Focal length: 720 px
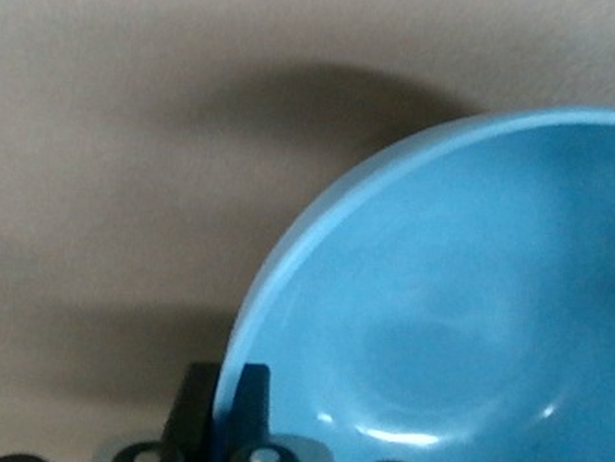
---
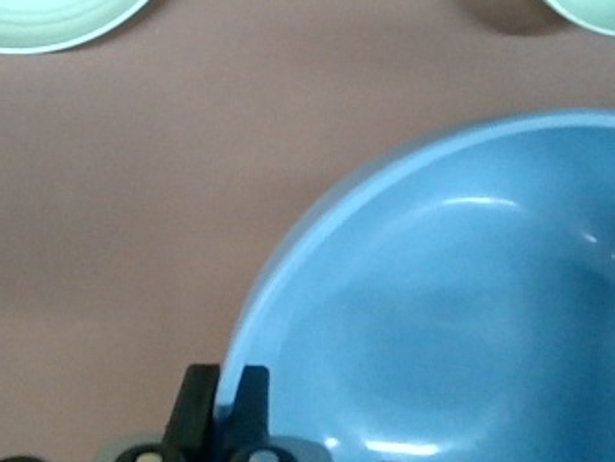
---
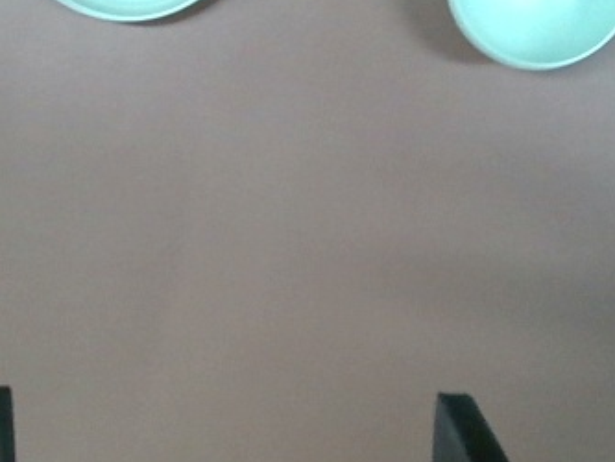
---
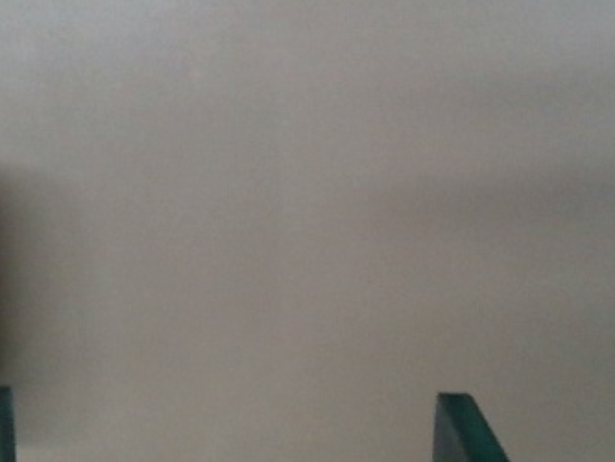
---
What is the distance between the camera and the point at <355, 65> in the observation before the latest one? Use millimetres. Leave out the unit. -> 568
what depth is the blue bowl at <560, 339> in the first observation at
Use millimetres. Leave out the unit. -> 200
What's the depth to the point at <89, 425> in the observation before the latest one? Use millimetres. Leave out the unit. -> 642
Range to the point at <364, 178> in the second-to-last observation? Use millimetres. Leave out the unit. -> 589
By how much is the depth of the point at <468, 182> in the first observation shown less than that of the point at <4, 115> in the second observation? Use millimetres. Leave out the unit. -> 215
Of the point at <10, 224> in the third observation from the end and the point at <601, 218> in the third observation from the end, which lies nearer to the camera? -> point at <601, 218> in the third observation from the end
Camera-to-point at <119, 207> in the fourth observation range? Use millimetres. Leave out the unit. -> 623
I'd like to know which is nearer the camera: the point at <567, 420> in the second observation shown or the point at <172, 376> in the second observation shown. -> point at <567, 420> in the second observation shown
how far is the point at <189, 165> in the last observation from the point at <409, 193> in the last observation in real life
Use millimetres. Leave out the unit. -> 190
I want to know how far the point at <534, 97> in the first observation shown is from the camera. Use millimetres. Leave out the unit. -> 190
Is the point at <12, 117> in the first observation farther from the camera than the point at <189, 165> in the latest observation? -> no
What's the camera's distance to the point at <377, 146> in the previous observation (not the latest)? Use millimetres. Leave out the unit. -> 583
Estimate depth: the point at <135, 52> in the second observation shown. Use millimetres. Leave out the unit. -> 389
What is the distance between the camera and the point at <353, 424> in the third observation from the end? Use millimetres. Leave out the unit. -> 203
